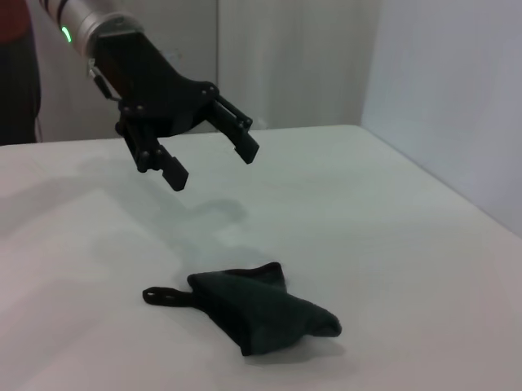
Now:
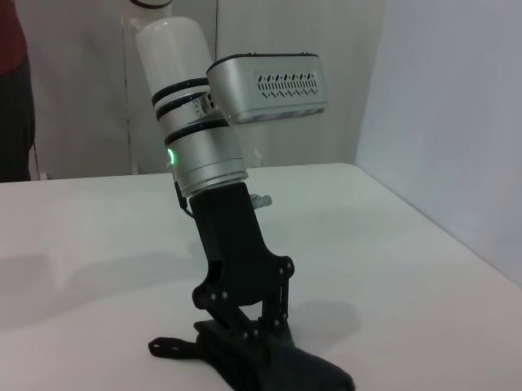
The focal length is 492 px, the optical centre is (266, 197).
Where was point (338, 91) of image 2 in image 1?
[342, 53]
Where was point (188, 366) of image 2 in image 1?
[182, 313]
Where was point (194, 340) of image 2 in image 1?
[188, 291]
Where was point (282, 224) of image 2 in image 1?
[281, 182]
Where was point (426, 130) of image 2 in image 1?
[429, 88]
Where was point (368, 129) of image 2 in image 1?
[371, 89]
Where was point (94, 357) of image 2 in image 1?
[89, 303]
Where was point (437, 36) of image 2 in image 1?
out of view
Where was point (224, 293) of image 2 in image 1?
moved
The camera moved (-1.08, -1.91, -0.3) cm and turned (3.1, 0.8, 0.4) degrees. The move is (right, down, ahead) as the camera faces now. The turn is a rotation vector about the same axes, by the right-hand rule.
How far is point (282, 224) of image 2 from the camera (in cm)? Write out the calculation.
Same point in image 1: (281, 182)
Lens distortion: small
Corrected for the turn = (281, 182) rotated by (-3.1, -0.8, -0.4) degrees = (274, 209)
Shift in y = 209 − 224 = -15 px
Pixels from centre = 209 − 197 = 12 px
Depth = (focal length × move down − pixels from centre × move ahead) ÷ shift = (492 × (-1.91) − 12 × (-0.3)) ÷ (-15) = (-939.72 − (-3.6)) ÷ (-15) = -936.12 ÷ (-15) = 62.4 cm
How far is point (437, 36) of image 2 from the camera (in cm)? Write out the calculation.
Same point in image 1: out of view, so can't triangulate
Estimated depth ≈ 64.9 cm
